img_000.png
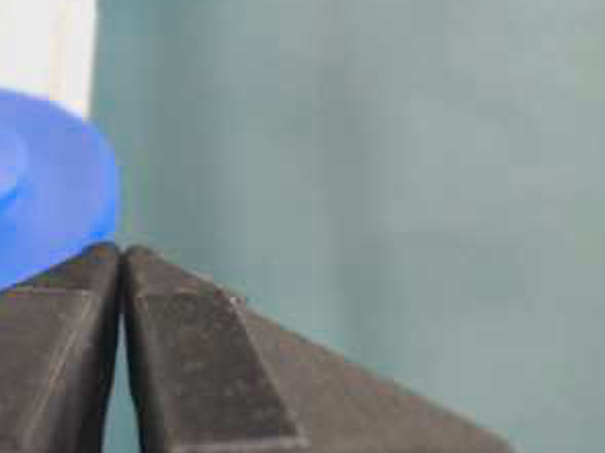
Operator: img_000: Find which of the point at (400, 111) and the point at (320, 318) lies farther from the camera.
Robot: The point at (400, 111)
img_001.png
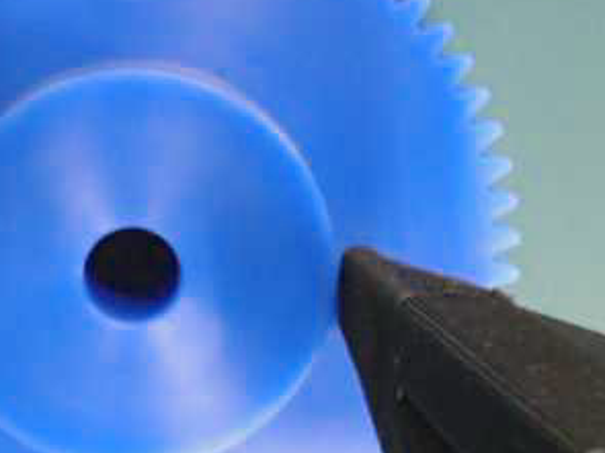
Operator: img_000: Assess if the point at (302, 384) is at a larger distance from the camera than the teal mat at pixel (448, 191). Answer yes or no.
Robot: No
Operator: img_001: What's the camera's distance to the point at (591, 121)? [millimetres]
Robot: 181 mm
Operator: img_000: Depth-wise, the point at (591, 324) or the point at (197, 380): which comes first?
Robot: The point at (197, 380)
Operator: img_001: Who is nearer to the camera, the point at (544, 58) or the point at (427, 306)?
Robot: The point at (427, 306)
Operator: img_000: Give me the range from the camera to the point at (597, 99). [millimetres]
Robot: 582 mm
